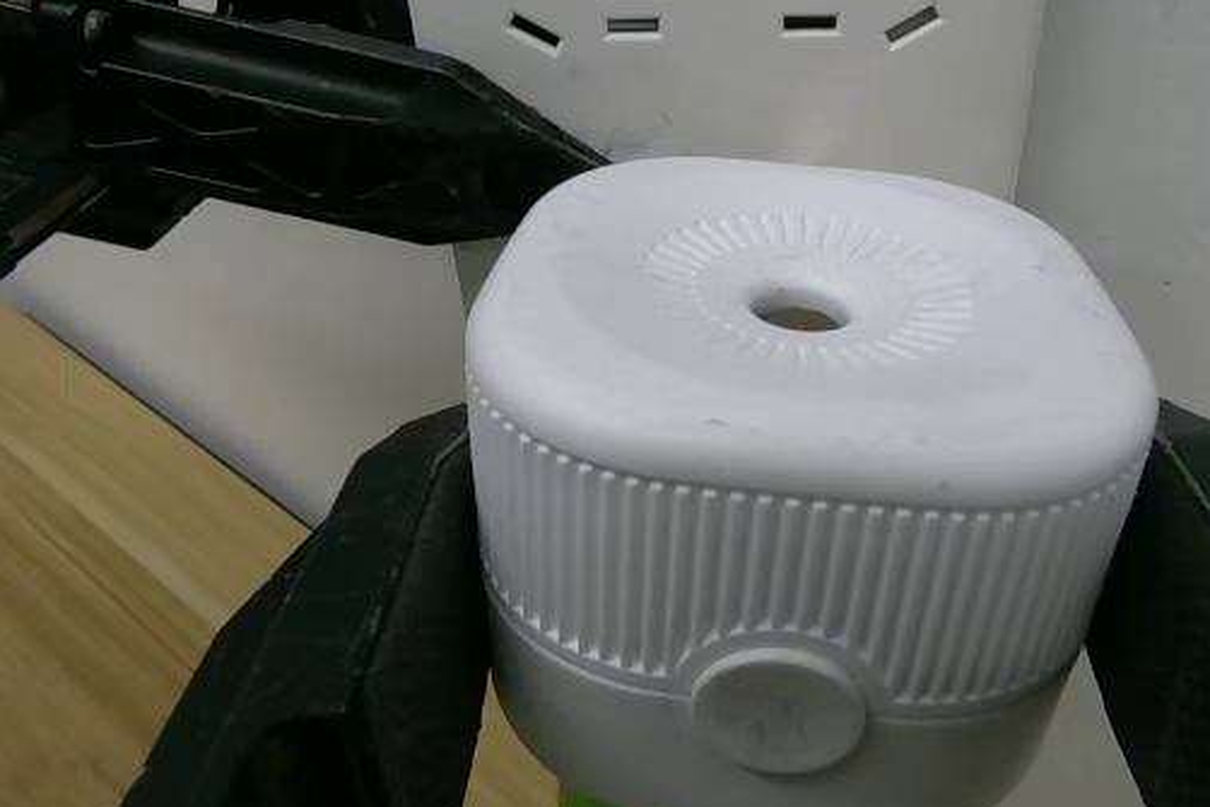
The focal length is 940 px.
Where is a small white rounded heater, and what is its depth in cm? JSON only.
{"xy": [813, 422], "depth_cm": 6.4}
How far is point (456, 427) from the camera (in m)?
0.085
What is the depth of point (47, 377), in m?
0.465
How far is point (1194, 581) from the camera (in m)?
0.071
